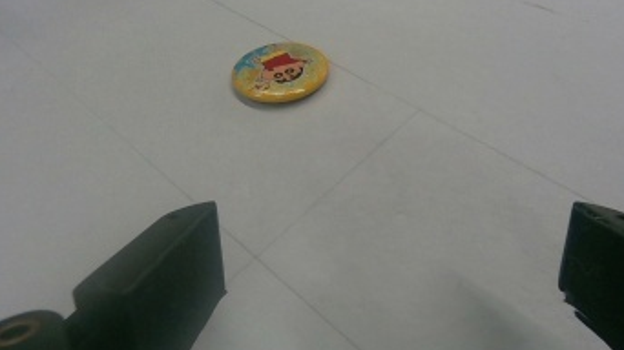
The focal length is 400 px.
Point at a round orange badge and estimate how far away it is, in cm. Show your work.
Pixel: (281, 72)
Edges: (232, 79), (327, 66)
Apparent span = √((327 − 232)² + (79 − 66)²) = 96 px
Physical span ≈ 4.3 cm
Depth = focal length × physical span ÷ apparent span = 400 × 4.3 ÷ 96 = 17.9 cm
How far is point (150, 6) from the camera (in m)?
0.224
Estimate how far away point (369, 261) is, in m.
0.131
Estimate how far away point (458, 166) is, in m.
0.154
